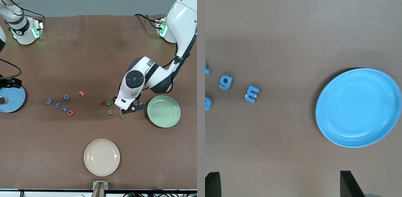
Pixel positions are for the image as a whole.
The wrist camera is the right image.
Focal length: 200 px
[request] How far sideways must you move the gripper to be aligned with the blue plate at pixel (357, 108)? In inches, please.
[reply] 6.5 inches right
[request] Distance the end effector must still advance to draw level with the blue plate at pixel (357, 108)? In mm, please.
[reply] 318 millimeters
